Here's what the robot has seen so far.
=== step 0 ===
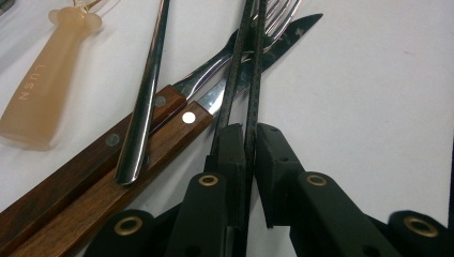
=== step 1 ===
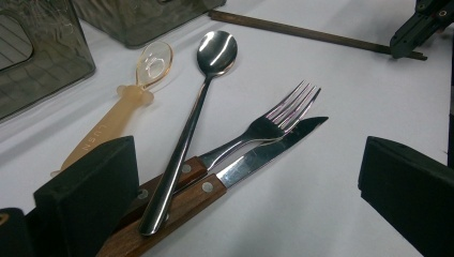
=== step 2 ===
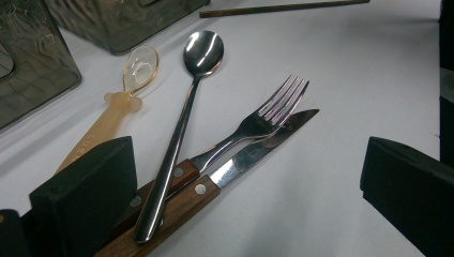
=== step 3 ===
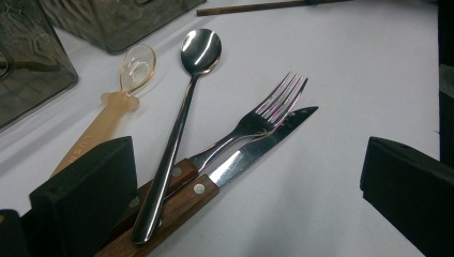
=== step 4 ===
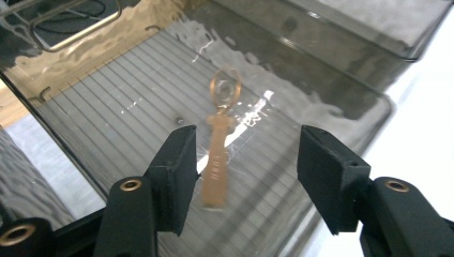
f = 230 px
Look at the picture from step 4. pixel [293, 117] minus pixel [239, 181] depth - 3.4 cm
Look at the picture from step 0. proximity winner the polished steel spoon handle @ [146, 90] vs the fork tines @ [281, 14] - the polished steel spoon handle
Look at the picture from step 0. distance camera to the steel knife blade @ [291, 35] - 14.3 cm
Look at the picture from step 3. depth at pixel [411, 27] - 29.0 cm
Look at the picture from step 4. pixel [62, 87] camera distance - 23.2 cm
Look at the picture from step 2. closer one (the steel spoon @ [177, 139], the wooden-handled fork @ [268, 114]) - the steel spoon
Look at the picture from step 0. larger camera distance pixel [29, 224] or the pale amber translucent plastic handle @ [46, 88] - the pale amber translucent plastic handle @ [46, 88]
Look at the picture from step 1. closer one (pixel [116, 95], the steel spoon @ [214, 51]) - pixel [116, 95]
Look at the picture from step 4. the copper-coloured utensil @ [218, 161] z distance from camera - 19.9 cm
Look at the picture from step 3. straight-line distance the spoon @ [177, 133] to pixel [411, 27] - 32.6 cm
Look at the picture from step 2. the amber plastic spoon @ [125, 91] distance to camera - 17.8 cm
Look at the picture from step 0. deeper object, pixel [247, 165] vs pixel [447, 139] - pixel [447, 139]
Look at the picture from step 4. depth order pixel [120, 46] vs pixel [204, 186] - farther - pixel [120, 46]
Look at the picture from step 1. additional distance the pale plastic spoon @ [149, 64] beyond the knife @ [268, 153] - 4.8 cm
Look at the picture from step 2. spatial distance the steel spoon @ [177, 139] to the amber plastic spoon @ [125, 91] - 6.4 cm
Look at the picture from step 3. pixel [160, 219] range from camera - 11.3 cm
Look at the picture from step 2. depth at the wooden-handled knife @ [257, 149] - 15.5 cm
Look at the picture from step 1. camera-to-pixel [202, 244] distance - 11.9 cm
